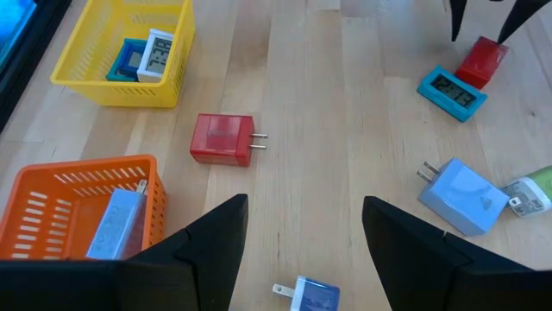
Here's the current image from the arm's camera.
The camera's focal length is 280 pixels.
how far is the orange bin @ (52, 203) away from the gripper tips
approximately 0.252 m
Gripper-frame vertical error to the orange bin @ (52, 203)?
down by 0.066 m
